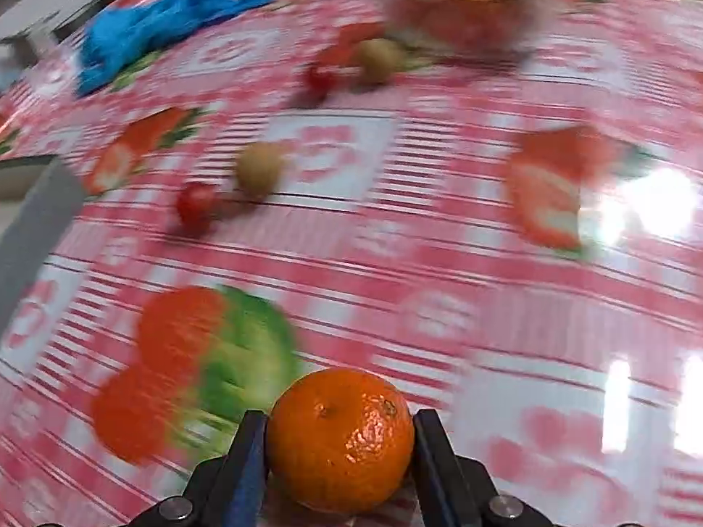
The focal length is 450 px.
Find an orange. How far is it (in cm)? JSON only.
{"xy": [339, 439], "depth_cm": 10.0}
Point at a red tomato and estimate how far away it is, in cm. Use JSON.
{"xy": [198, 197], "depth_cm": 17.9}
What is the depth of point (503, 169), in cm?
17.4
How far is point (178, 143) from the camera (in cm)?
23.9
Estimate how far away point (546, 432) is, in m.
0.118
